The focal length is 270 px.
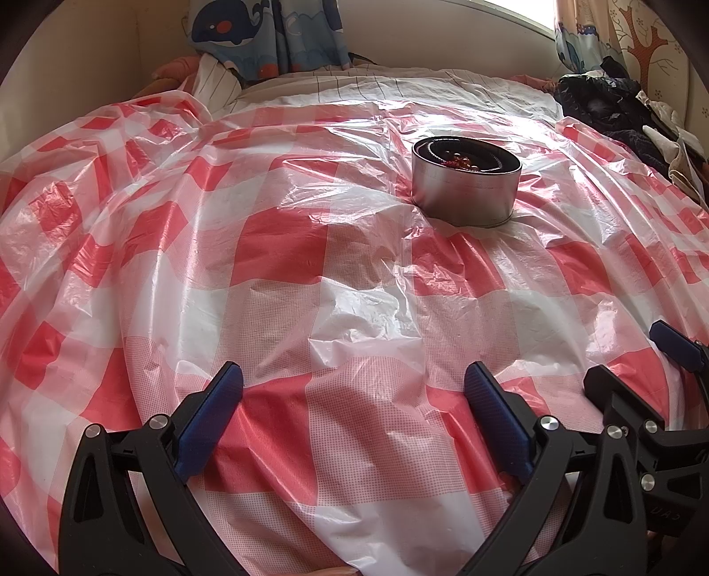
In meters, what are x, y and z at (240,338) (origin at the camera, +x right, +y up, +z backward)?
(-0.053, -0.024, -0.121)

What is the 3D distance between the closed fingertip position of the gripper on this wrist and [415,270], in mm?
65

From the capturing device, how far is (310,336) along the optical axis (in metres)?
0.12

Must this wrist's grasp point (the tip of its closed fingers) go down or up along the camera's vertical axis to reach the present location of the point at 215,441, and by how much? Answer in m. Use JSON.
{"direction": "down", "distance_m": 0.018}

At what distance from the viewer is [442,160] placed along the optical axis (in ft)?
0.66

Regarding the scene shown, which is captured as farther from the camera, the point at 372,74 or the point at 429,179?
the point at 372,74

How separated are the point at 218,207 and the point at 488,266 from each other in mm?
195

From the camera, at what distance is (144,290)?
0.369 ft

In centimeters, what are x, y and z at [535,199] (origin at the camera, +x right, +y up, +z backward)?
(17.5, 8.5, -20.7)

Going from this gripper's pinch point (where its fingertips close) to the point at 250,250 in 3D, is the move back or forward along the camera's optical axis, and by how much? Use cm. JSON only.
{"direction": "forward", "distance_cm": 2.1}

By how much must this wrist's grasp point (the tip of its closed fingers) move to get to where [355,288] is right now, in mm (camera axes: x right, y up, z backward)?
(2, 35, -13)

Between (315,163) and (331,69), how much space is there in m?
0.79

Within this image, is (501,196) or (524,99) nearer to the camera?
(501,196)

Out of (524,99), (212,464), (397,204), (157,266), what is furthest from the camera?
(524,99)

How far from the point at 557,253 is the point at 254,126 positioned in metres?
0.47

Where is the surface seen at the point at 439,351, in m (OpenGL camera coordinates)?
(0.041, -0.030, -0.122)

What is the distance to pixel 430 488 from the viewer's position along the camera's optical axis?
61mm

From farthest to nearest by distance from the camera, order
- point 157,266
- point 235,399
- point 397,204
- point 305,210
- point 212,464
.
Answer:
point 397,204
point 305,210
point 157,266
point 235,399
point 212,464

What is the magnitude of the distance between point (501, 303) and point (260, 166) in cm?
21.5

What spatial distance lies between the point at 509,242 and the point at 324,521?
197 millimetres

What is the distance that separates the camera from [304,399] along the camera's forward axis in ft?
0.29

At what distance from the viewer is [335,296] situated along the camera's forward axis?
13.6 cm

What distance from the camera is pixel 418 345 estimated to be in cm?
11.7

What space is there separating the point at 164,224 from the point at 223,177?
9.8cm

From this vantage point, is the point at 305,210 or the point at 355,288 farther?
the point at 305,210

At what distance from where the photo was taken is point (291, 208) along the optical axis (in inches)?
6.63

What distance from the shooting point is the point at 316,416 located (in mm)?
83
